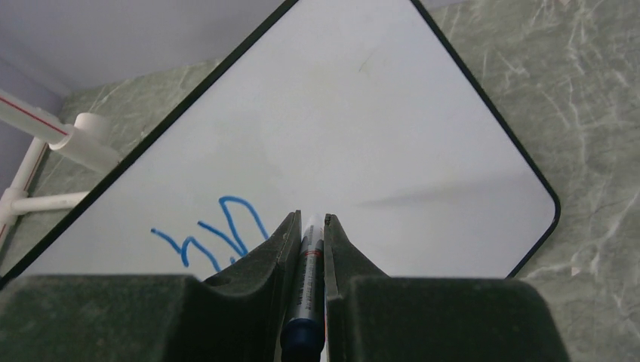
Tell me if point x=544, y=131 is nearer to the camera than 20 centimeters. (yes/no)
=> No.
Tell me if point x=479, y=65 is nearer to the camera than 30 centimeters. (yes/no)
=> No.
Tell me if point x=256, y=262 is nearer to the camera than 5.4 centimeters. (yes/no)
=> No.
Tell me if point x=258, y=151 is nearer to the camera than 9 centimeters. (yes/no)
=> No.
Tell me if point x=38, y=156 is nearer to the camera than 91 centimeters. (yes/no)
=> Yes.
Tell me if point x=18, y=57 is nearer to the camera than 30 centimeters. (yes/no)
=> No.
